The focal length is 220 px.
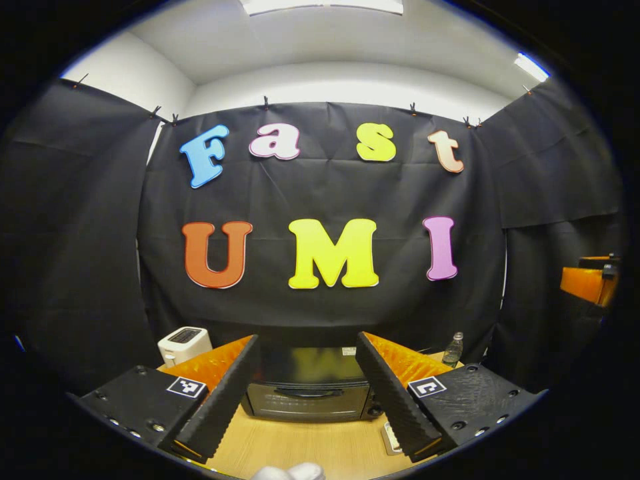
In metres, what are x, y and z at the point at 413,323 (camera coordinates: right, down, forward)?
(0.364, 0.363, 0.710)

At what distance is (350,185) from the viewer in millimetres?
796

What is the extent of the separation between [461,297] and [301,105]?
1211mm

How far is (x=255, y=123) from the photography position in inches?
31.96

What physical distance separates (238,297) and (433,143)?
113.0 centimetres

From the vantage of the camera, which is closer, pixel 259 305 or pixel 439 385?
pixel 439 385

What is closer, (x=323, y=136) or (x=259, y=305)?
(x=259, y=305)

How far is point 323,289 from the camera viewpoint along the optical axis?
28.47 inches

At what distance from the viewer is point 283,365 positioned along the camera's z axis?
393 mm

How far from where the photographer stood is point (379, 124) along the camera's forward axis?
84.2 cm

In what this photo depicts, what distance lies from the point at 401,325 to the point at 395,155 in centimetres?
79.2

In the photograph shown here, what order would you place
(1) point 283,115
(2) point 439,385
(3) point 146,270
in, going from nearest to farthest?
(2) point 439,385 → (3) point 146,270 → (1) point 283,115

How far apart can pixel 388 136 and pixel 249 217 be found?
735 mm

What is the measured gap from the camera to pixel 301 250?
74.7 centimetres

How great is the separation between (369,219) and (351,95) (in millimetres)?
808

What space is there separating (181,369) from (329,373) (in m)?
0.39

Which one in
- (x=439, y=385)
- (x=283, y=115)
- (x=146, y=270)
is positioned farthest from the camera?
(x=283, y=115)

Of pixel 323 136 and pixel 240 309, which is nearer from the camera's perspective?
pixel 240 309

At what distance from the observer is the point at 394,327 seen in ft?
2.30

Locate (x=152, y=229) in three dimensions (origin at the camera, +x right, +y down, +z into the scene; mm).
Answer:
(-701, -59, 690)

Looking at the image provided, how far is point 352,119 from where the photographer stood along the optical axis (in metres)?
0.84

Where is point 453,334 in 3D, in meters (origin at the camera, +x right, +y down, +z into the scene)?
(0.572, 0.447, 0.692)

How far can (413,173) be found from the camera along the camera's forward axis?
0.80 meters
